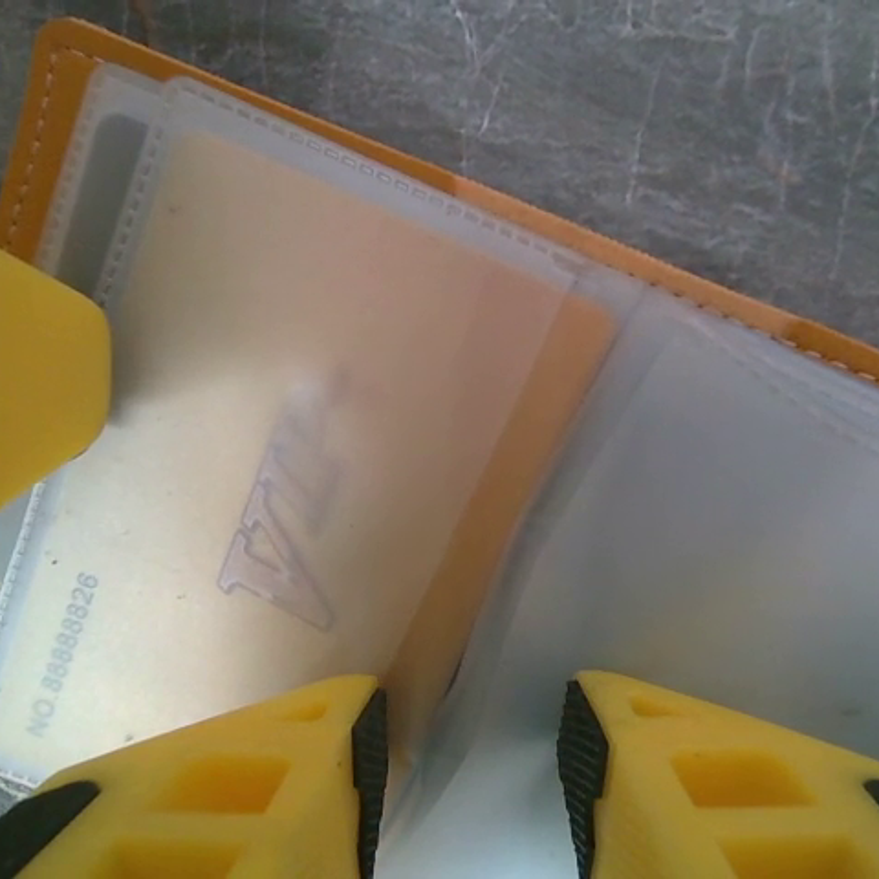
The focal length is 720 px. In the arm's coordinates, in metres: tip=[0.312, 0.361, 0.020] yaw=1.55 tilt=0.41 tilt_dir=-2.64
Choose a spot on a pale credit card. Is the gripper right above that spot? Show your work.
Pale credit card: pixel (233, 531)
Where the gripper would land: (480, 702)
Gap right in the picture ≈ -0.031 m
Gap up in the picture ≈ 0.023 m
Picture right, in the arm's axes = (cos(yaw), sin(yaw)) = (cos(1.55), sin(1.55)) = (0.021, 1.000)
Picture up, in the arm's axes = (-sin(yaw), cos(yaw)) = (-1.000, 0.021)
Move = gap right × picture right + gap up × picture up = -0.031 × (0.021, 1.000) + 0.023 × (-1.000, 0.021) = (-0.024, -0.031) m
New position = tip + move = (0.312, 0.361) + (-0.024, -0.031) = (0.288, 0.330) m
Distance to move = √((-0.024)² + (-0.031)²) = 0.039 m
Lined up (within 0.02 m)? 0.039 ≥ 0.02, so no
